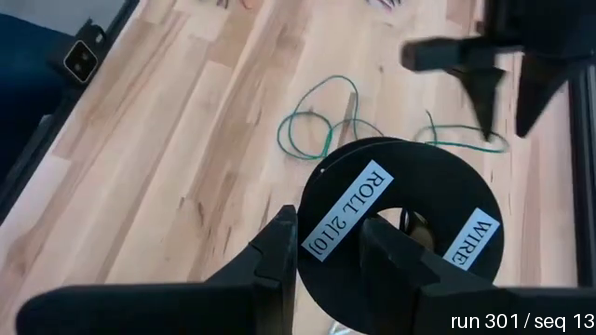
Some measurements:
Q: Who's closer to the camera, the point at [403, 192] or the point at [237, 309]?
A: The point at [237, 309].
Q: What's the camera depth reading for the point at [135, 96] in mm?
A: About 423 millimeters.
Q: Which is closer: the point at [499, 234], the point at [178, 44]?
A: The point at [499, 234].
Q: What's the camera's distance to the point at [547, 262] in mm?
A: About 405 millimeters.
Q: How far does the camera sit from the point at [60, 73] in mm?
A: About 386 millimeters.
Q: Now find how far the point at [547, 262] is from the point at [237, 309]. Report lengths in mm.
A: About 516 millimeters.
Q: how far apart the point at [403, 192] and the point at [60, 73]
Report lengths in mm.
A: About 463 millimeters.
